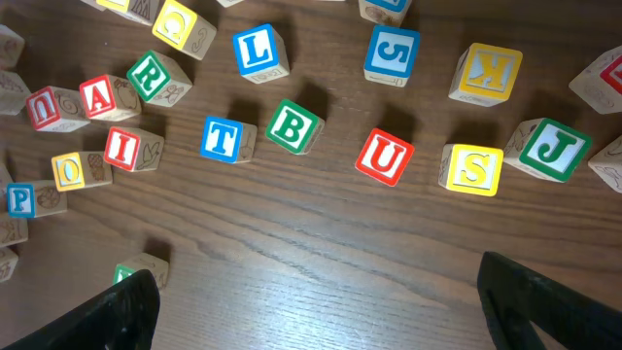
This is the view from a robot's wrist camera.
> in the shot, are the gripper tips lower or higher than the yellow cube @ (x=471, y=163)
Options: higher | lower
lower
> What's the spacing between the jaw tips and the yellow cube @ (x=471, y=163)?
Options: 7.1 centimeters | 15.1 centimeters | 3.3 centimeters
15.1 centimeters
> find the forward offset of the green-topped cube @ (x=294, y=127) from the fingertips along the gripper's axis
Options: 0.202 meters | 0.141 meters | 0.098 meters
0.141 meters
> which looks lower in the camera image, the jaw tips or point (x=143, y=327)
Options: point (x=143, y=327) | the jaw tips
point (x=143, y=327)
